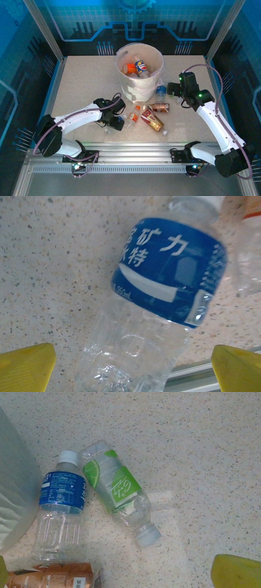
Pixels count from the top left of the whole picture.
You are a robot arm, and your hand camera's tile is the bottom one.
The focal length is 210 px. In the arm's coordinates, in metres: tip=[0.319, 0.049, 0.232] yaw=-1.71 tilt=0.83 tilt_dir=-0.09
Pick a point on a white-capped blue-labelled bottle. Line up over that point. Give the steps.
White-capped blue-labelled bottle: pixel (61, 504)
Spot straight below the gripper: (116, 567)
Gap right in the picture ~ -0.068 m
Gap up in the picture ~ 0.077 m
Picture right, in the arm's axes = (cos(yaw), sin(yaw)) = (cos(-1.71), sin(-1.71)) = (-0.139, -0.990)
Picture up, in the arm's axes = (-sin(yaw), cos(yaw)) = (0.990, -0.139)
Move = gap right * picture right + gap up * picture up = -0.068 * (-0.139, -0.990) + 0.077 * (0.990, -0.139) = (0.086, 0.057) m
Goal = tip + move = (0.319, 0.049) + (0.086, 0.057) = (0.405, 0.106) m
Distance to move = sqrt(0.086**2 + 0.057**2) = 0.103 m
Lined up already (within 0.02 m)? 0.103 >= 0.02, so no
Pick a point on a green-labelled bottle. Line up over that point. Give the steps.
Green-labelled bottle: pixel (117, 488)
Spot straight below the gripper: (116, 567)
Gap right in the picture ~ 0.005 m
Gap up in the picture ~ 0.097 m
Picture right, in the arm's axes = (cos(yaw), sin(yaw)) = (cos(-1.71), sin(-1.71)) = (-0.139, -0.990)
Picture up, in the arm's axes = (-sin(yaw), cos(yaw)) = (0.990, -0.139)
Move = gap right * picture right + gap up * picture up = 0.005 * (-0.139, -0.990) + 0.097 * (0.990, -0.139) = (0.095, -0.018) m
Goal = tip + move = (0.319, 0.049) + (0.095, -0.018) = (0.414, 0.031) m
Distance to move = sqrt(0.095**2 + (-0.018)**2) = 0.097 m
Lined up already (within 0.02 m)? 0.097 >= 0.02, so no
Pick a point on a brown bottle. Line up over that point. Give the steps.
Brown bottle: pixel (53, 587)
Spot straight below the gripper: (116, 567)
Gap right in the picture ~ -0.073 m
Gap up in the picture ~ -0.022 m
Picture right, in the arm's axes = (cos(yaw), sin(yaw)) = (cos(-1.71), sin(-1.71)) = (-0.139, -0.990)
Picture up, in the arm's axes = (-sin(yaw), cos(yaw)) = (0.990, -0.139)
Move = gap right * picture right + gap up * picture up = -0.073 * (-0.139, -0.990) + (-0.022) * (0.990, -0.139) = (-0.012, 0.075) m
Goal = tip + move = (0.319, 0.049) + (-0.012, 0.075) = (0.307, 0.124) m
Distance to move = sqrt((-0.012)**2 + 0.075**2) = 0.076 m
Lined up already (within 0.02 m)? 0.076 >= 0.02, so no
